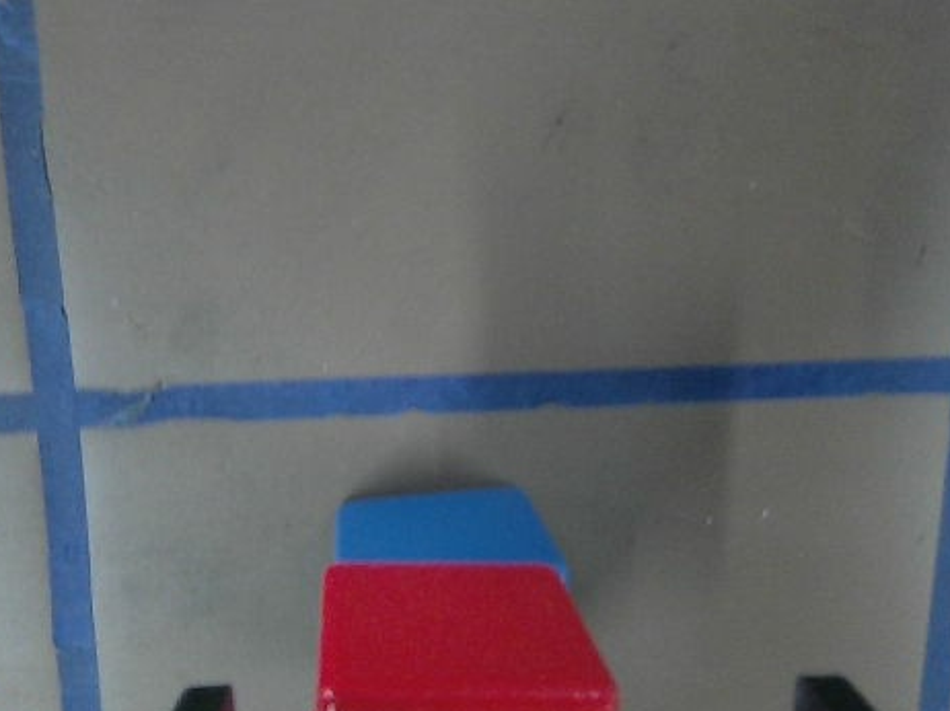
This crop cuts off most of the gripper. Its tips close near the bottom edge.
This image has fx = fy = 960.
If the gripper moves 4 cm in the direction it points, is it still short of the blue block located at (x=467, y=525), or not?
yes
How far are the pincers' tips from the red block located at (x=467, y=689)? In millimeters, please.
My estimate: 14 mm.
